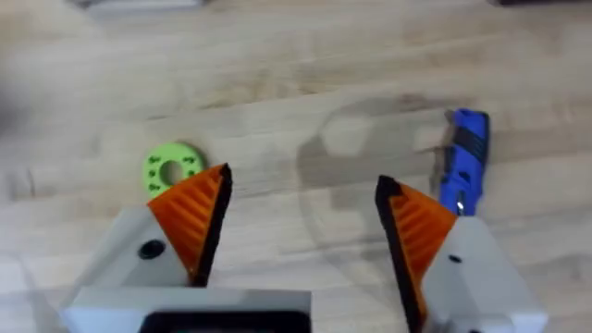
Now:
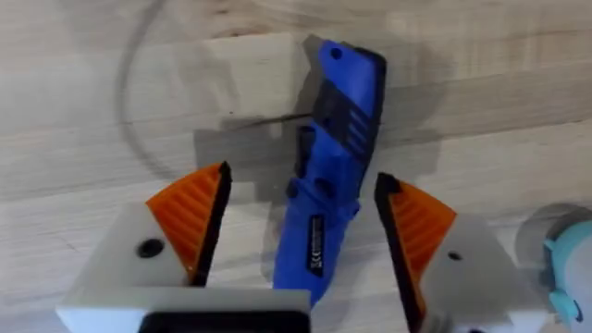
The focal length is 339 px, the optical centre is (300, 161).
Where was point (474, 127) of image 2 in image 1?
[544, 153]
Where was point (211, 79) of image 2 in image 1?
[401, 130]
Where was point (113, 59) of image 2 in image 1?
[359, 123]
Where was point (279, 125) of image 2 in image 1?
[433, 153]
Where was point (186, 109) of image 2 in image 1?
[388, 145]
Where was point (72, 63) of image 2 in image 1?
[342, 125]
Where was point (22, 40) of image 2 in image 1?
[325, 117]
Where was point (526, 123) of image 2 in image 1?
[578, 150]
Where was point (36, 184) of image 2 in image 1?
[315, 182]
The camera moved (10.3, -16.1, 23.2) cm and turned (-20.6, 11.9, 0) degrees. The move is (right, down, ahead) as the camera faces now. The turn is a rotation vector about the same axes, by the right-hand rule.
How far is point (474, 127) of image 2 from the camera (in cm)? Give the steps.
Match in image 1: (544, 153)
Lens distortion: small
Without the rotation = (544, 153) rotated by (20.6, -11.9, 0) degrees = (462, 33)
Parallax in y = 33 - 127 = -94 px
Pixels from centre = 33 - 161 = -128 px
Depth = (focal length × move down - pixels from centre × move ahead) / parallax = (339 × (-16.1) - (-128) × 23.2) / (-94) = (-5457.9 - (-2969.6)) / (-94) = -2488.3 / (-94) = 26.5 cm
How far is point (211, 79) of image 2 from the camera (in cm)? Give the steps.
Match in image 1: (401, 130)
Lens distortion: small
Without the rotation = (401, 130) rotated by (20.6, -11.9, 0) degrees = (333, 1)
Parallax in x = 333 - 211 = 122 px
Pixels from centre = 333 - 300 = 33 px
Depth = (focal length × move right - pixels from centre × move ahead) / parallax = (339 × 10.3 - 33 × 23.2) / 122 = (3491.7 - 765.6) / 122 = 2726.1 / 122 = 22.3 cm
